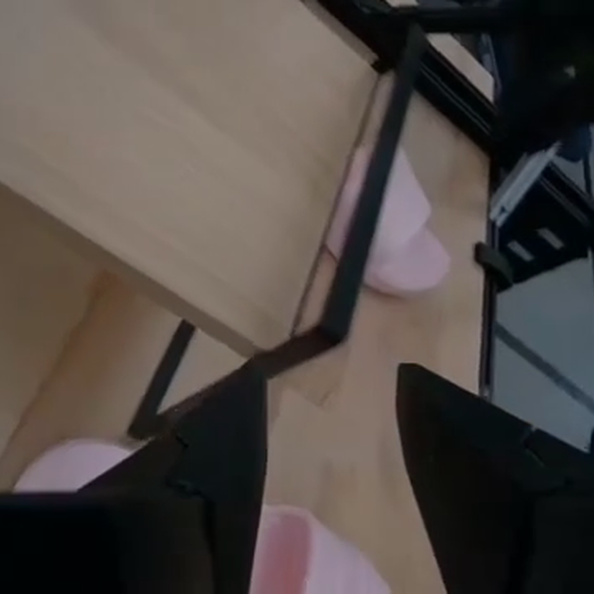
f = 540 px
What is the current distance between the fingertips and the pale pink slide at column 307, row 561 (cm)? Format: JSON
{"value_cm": 18.9}
